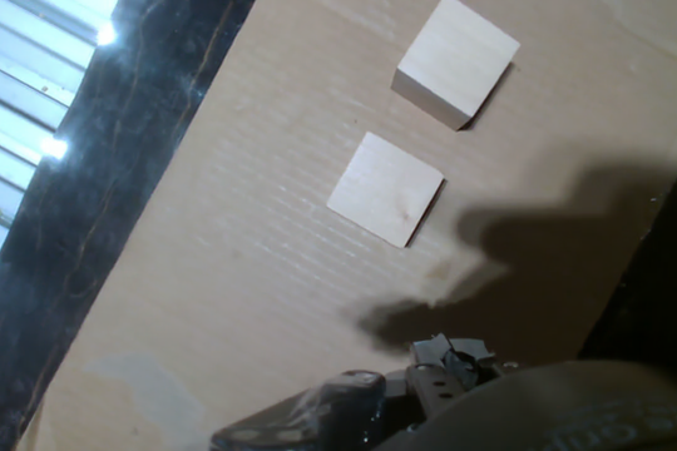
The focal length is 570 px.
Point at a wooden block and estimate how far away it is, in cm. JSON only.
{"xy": [461, 50], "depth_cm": 31.1}
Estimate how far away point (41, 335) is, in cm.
38.7
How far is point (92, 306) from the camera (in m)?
0.39
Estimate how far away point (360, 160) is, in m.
0.32
